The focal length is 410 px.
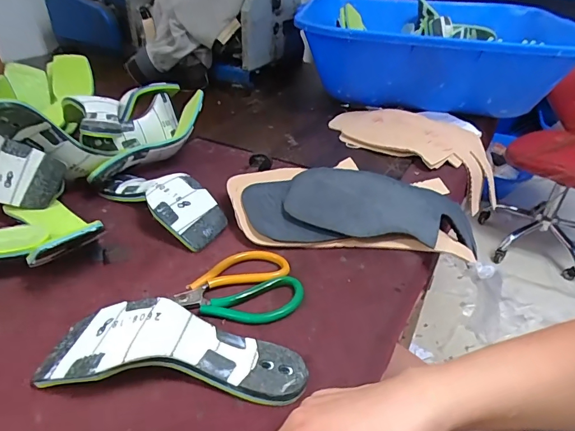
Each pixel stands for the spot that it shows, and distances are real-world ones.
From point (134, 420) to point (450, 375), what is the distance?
24.1cm

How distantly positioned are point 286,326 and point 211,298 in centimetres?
8.3

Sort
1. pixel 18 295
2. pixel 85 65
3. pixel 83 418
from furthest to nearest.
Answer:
1. pixel 85 65
2. pixel 18 295
3. pixel 83 418

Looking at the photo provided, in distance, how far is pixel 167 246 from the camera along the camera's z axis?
500mm

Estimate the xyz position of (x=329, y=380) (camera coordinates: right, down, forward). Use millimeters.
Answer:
(38, 147, 365)

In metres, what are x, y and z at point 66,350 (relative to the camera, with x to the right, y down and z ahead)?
(-0.191, 0.117, 0.354)

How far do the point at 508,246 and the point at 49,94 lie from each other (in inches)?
59.61

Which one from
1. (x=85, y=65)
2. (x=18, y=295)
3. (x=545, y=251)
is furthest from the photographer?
(x=545, y=251)

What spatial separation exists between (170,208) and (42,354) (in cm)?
20.2

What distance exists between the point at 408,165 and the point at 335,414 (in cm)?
49.8

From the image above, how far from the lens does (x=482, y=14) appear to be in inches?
42.79

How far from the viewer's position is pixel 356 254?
20.06 inches

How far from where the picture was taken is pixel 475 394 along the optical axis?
261 mm

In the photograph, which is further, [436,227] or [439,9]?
[439,9]

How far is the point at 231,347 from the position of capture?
1.184ft

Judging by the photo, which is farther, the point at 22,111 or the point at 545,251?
the point at 545,251

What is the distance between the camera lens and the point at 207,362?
0.346 m

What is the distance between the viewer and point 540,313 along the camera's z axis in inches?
51.71

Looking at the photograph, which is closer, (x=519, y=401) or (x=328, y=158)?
(x=519, y=401)

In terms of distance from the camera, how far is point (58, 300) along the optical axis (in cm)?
42.8

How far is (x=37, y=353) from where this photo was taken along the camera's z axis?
37.4 cm

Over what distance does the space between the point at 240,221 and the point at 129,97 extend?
12.71 inches

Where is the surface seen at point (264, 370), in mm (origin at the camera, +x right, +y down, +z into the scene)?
(-19, 133, 350)
